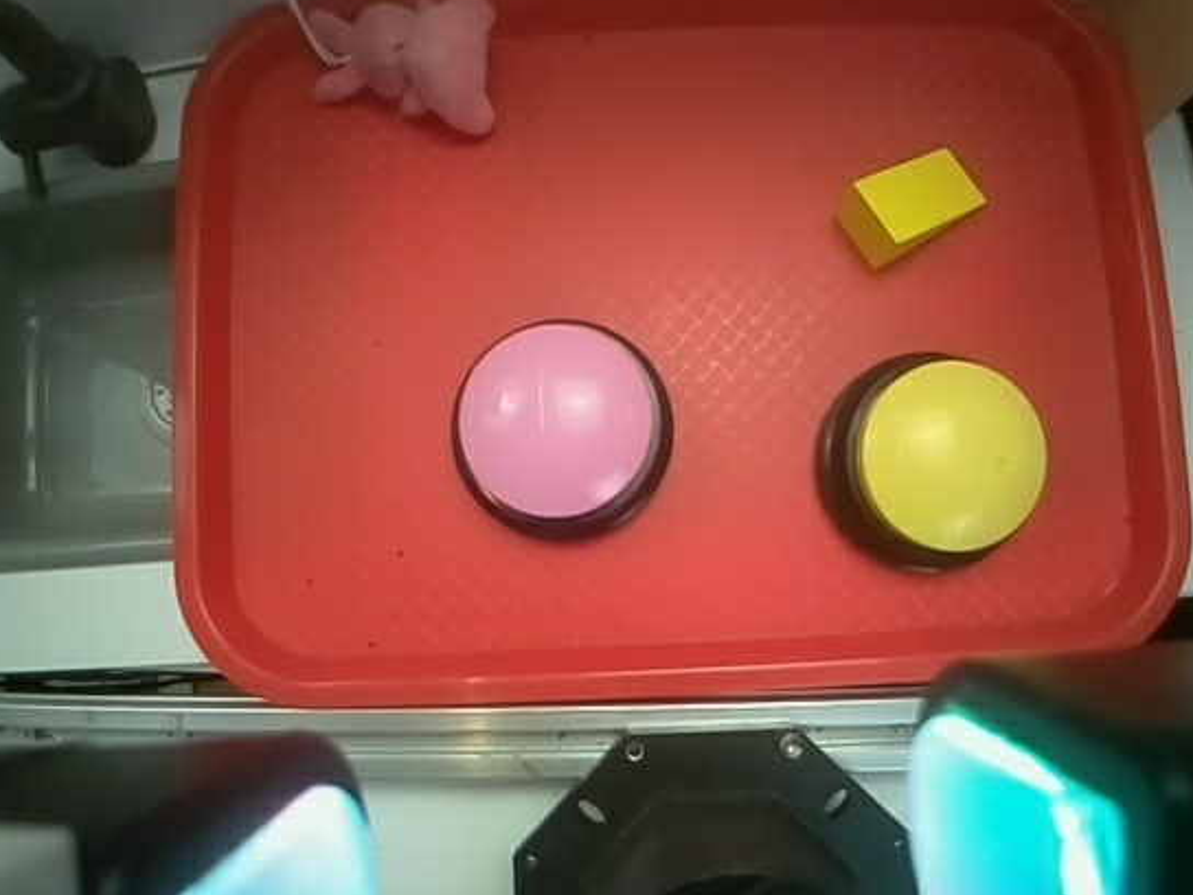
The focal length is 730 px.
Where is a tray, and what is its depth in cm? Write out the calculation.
Location: (685, 643)
Edges: (176, 350), (1169, 329)
Size in pixels = √((1169 - 176)² + (350 - 329)²) = 993 px
Actual size ≈ 43.2 cm
Distance = focal length · actual size / size in pixels = 730 · 43.2 / 993 = 31.8 cm
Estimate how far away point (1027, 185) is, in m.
0.318
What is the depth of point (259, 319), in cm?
31.9
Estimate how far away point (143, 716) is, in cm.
31.3
